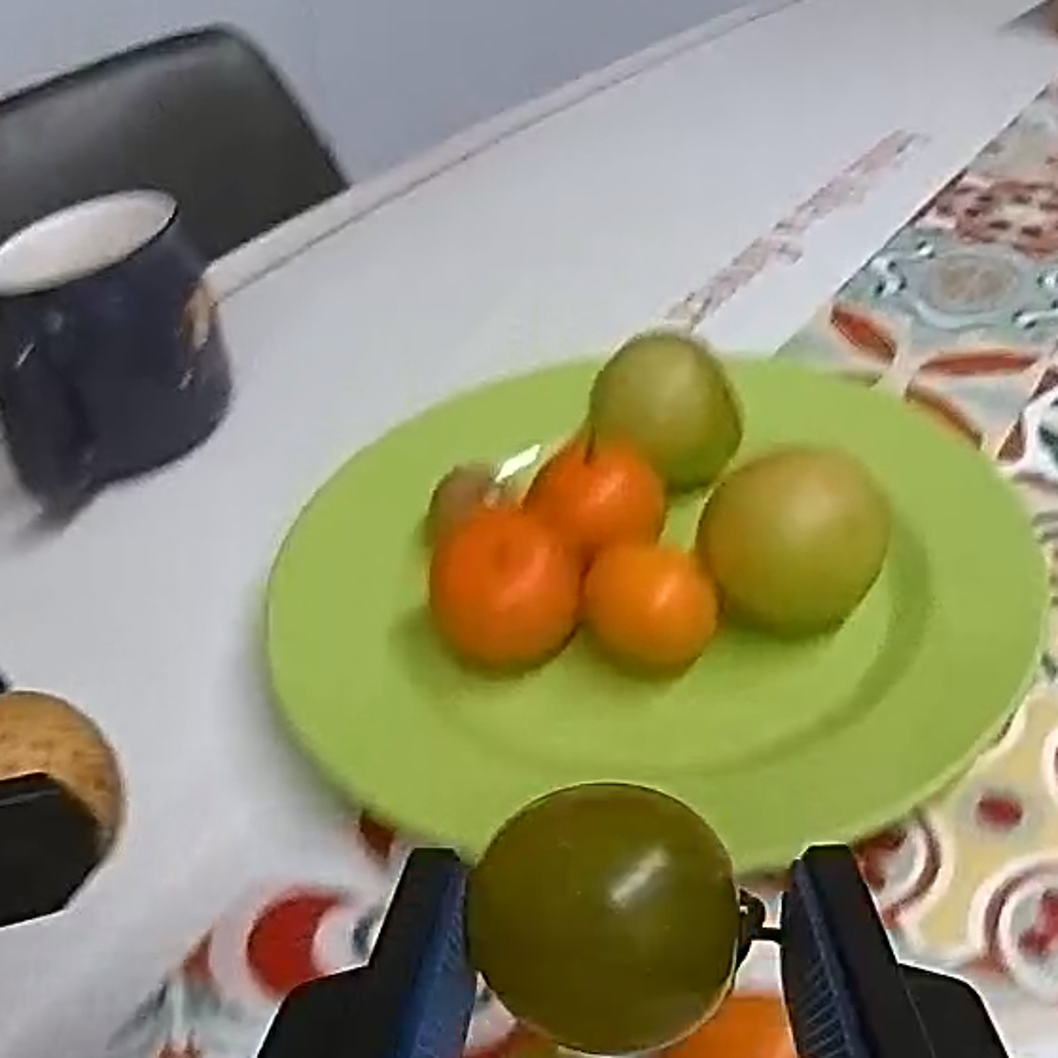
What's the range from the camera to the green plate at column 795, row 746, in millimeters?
Its depth is about 286 mm.
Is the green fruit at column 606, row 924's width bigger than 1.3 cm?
yes
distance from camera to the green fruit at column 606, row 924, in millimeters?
The green fruit at column 606, row 924 sits about 105 mm away.
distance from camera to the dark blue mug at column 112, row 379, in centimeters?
It's roughly 38.5 cm from the lens.
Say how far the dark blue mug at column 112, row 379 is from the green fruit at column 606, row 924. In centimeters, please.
They're about 34.8 cm apart.
